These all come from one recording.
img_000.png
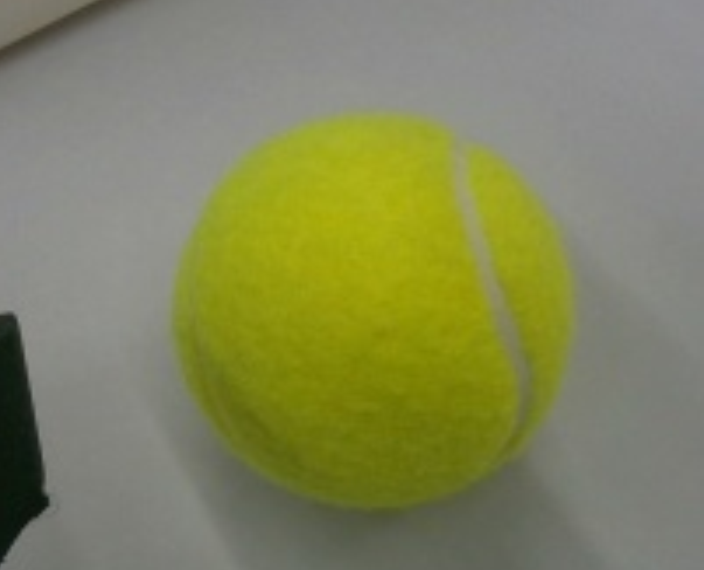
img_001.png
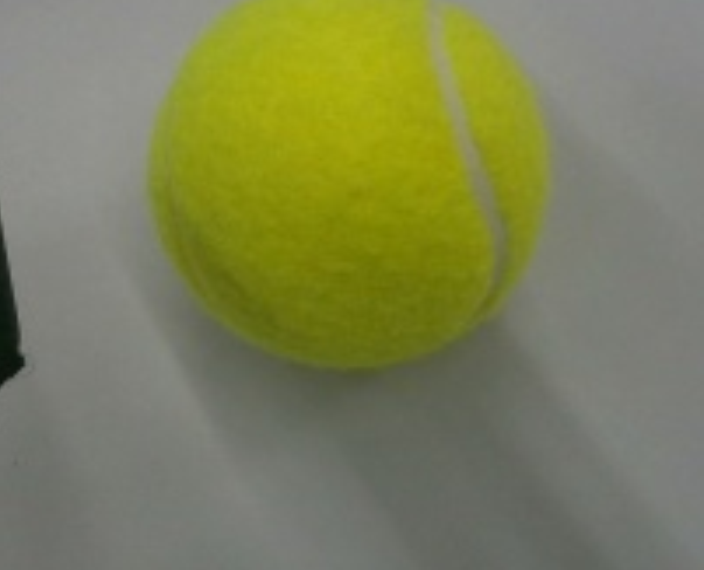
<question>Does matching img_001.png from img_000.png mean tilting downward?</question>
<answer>yes</answer>
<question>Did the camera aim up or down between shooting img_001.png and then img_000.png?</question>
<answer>up</answer>
